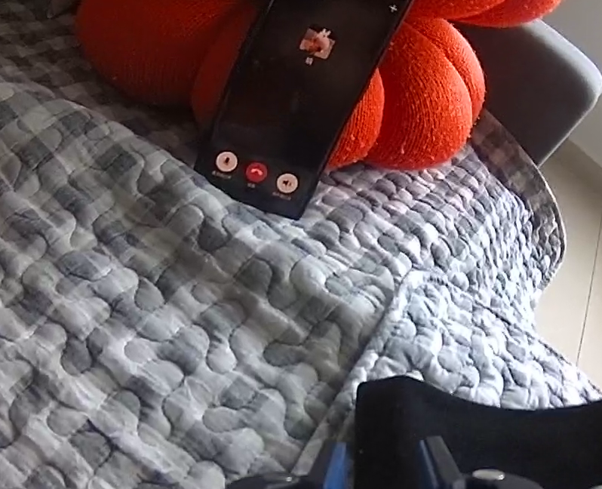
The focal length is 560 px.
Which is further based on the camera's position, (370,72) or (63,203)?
(370,72)

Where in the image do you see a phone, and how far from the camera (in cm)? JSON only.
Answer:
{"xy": [305, 79], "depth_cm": 32.0}

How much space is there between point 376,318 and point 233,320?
75 mm

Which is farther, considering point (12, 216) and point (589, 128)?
point (589, 128)

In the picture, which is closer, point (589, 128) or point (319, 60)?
point (319, 60)

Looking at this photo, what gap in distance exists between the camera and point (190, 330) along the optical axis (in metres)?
0.267

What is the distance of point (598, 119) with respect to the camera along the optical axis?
1.844 m

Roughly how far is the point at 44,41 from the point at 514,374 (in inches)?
16.13

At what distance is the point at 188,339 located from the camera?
0.262 metres

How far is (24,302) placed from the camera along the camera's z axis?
0.794ft

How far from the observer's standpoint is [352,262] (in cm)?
35.1

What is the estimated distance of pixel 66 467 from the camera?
19.7 centimetres

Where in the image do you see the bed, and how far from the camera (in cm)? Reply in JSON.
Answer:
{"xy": [10, 280], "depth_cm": 24.7}

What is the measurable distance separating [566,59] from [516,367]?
38.5cm

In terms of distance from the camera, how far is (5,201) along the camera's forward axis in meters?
0.269

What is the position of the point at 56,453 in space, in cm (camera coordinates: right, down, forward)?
(-10.0, 7.9, 19.9)

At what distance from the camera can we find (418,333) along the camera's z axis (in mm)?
292

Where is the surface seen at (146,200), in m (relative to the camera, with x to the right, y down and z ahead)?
(-0.084, -0.025, 0.299)

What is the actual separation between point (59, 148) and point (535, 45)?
1.555 ft
